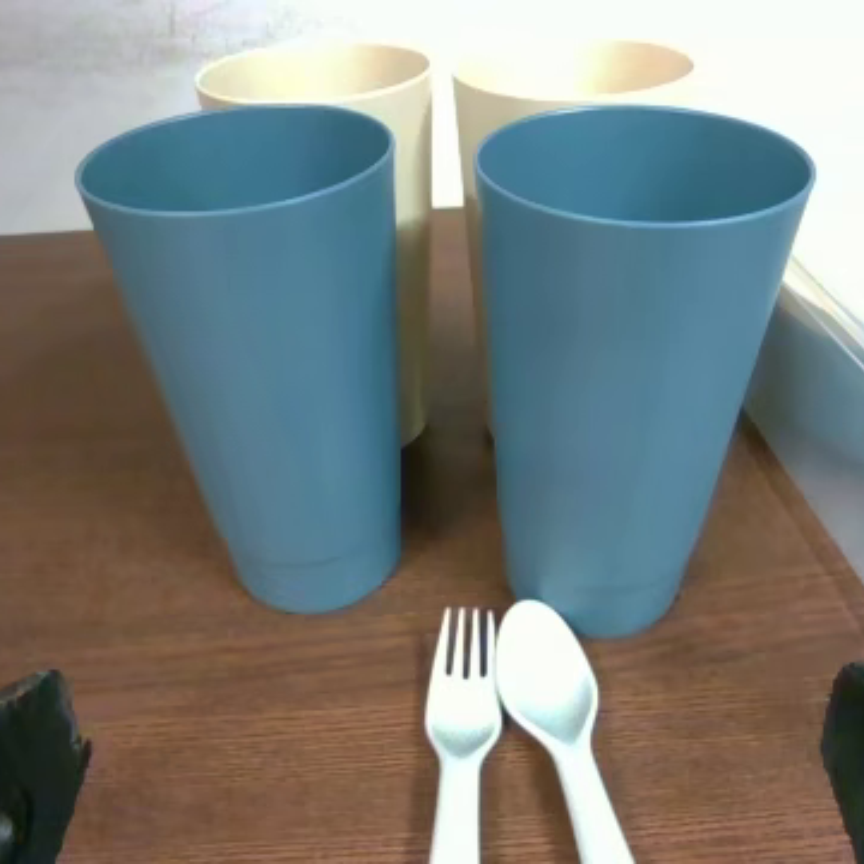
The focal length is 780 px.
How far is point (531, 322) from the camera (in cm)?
21.0
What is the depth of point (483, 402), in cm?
40.7
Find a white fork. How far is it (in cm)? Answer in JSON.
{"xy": [462, 692], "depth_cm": 26.7}
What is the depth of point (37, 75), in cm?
52.5
